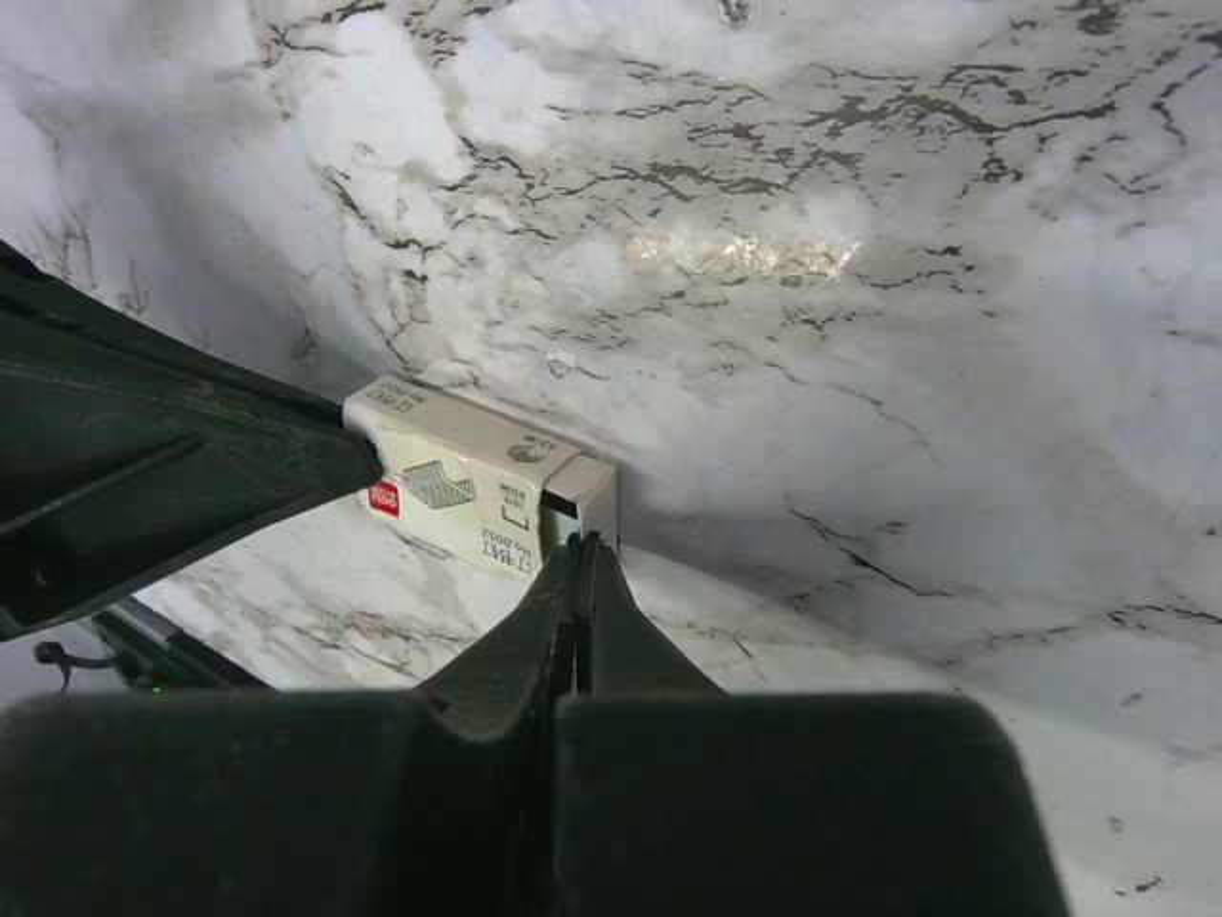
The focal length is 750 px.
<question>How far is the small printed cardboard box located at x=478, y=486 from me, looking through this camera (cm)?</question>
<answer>15</answer>
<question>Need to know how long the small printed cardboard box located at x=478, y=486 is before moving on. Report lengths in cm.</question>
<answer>6</answer>
